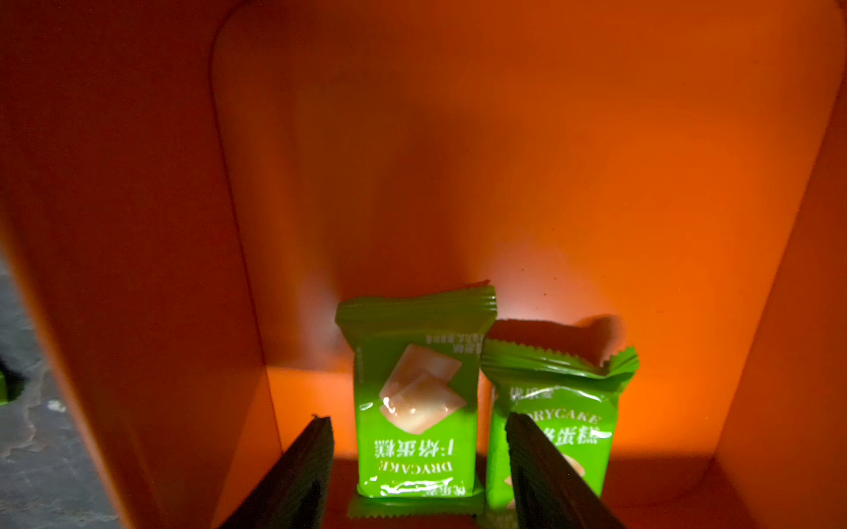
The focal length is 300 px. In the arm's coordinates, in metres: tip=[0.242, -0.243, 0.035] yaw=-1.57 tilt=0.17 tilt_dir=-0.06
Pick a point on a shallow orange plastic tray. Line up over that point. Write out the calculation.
Shallow orange plastic tray: at (257, 162)
Going straight down, the gripper lands at: (420, 409)
Offset right in the image: about -0.052 m
Offset up in the image: about 0.077 m
Image right, in the arm's axes = (cos(yaw), sin(yaw)) = (cos(-1.57), sin(-1.57)) = (0.001, -1.000)
Image up, in the arm's axes = (-sin(yaw), cos(yaw)) = (1.000, 0.001)
Move = offset right * image right + offset up * image up = -0.052 * (0.001, -1.000) + 0.077 * (1.000, 0.001) = (0.077, 0.052) m
Goal = tip + move = (0.242, -0.243) + (0.077, 0.052) = (0.319, -0.191) m
Distance to move = sqrt(0.077^2 + 0.052^2) = 0.093 m
Already lined up (within 0.02 m)? 0.093 >= 0.02, so no
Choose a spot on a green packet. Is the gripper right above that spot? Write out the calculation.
Green packet: at (413, 338)
Going straight down, the gripper lands at: (420, 409)
Offset right in the image: about -0.003 m
Offset up in the image: about 0.024 m
Image right, in the arm's axes = (cos(yaw), sin(yaw)) = (cos(-1.57), sin(-1.57)) = (0.001, -1.000)
Image up, in the arm's axes = (-sin(yaw), cos(yaw)) = (1.000, 0.001)
Move = offset right * image right + offset up * image up = -0.003 * (0.001, -1.000) + 0.024 * (1.000, 0.001) = (0.024, 0.003) m
Goal = tip + move = (0.242, -0.243) + (0.024, 0.003) = (0.266, -0.240) m
Distance to move = sqrt(0.024^2 + 0.003^2) = 0.024 m
Lined up (within 0.02 m)? 0.024 >= 0.02, so no
